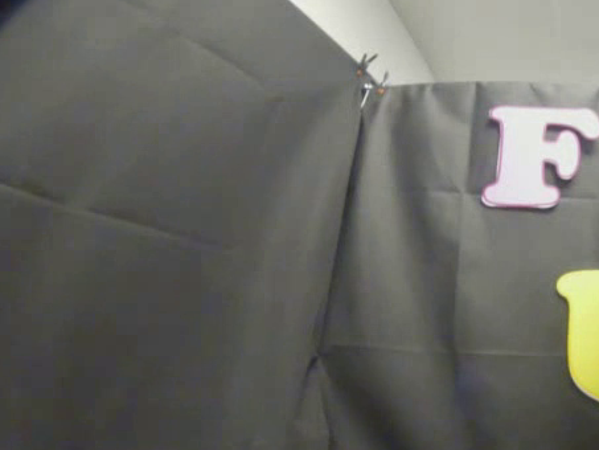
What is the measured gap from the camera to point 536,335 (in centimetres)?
70.8

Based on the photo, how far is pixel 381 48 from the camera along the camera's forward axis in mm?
2475

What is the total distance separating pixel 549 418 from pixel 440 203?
1.997 ft

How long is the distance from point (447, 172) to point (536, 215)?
0.258 metres

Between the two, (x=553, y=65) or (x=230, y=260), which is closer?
(x=230, y=260)

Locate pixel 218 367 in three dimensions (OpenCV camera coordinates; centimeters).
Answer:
(-16.0, 26.1, 71.0)

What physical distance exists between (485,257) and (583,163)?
367 millimetres

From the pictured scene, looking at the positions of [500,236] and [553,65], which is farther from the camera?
[553,65]

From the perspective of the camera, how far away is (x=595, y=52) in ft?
7.384

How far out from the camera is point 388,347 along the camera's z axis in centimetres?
85.4

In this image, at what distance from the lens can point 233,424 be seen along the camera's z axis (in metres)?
0.690

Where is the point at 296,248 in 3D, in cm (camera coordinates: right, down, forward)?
(-0.5, 5.6, 93.4)

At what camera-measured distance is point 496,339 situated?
750 mm

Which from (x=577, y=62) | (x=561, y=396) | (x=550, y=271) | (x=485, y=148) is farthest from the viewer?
(x=577, y=62)

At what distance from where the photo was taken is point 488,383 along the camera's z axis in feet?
2.367

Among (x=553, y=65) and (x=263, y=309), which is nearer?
(x=263, y=309)

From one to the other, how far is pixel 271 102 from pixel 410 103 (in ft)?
1.464

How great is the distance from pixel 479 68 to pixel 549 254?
9.036 feet

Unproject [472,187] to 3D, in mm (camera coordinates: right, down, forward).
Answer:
(403, -109, 949)

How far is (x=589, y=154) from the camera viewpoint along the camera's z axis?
83.8 cm

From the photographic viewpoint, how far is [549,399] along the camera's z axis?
643mm

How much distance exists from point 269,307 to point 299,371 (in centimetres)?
16.6

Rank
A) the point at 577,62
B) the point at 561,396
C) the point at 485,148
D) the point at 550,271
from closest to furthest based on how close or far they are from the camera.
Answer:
the point at 561,396 < the point at 550,271 < the point at 485,148 < the point at 577,62
